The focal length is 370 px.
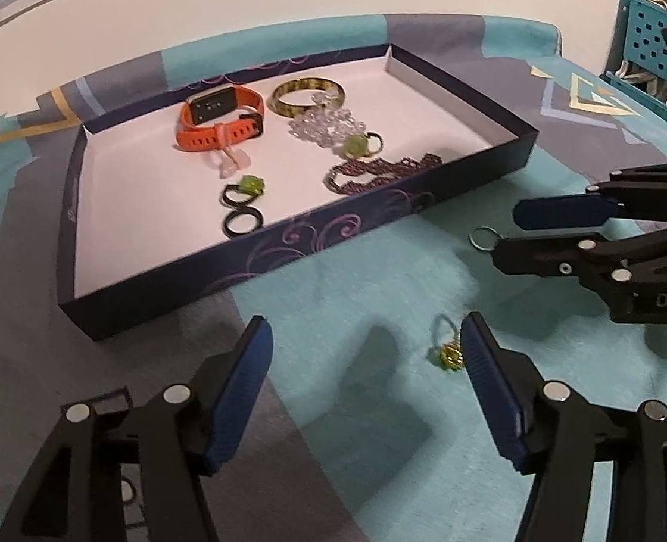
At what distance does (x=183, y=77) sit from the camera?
303mm

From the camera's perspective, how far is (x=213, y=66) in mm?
310

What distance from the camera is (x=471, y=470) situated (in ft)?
0.392

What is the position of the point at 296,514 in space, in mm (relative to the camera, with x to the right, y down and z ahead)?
(-15, 89, 112)

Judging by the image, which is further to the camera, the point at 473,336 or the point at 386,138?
the point at 386,138

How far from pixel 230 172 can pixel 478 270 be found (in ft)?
0.521

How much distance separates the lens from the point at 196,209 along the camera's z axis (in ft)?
0.669

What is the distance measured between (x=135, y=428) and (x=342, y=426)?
0.273 feet

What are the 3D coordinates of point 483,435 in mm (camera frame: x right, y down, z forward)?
(58, 68, 128)

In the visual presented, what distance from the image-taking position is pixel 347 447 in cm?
12.9

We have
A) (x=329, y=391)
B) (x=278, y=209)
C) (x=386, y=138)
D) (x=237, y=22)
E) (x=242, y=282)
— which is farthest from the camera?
(x=237, y=22)

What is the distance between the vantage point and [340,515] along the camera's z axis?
0.112 meters

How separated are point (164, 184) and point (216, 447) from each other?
19.4cm

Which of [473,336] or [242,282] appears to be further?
[242,282]

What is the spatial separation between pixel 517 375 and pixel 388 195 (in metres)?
0.118

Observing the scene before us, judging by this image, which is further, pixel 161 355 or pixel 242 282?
pixel 242 282

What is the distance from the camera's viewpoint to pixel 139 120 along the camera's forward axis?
249 mm

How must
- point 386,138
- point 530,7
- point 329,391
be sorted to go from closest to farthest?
1. point 329,391
2. point 386,138
3. point 530,7

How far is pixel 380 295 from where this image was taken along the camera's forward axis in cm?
17.1

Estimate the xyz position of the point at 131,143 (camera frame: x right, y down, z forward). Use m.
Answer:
(-0.166, -0.097, 0.251)

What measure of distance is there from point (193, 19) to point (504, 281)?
0.358 metres

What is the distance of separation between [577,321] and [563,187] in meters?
0.116

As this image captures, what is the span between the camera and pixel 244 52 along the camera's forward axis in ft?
1.031
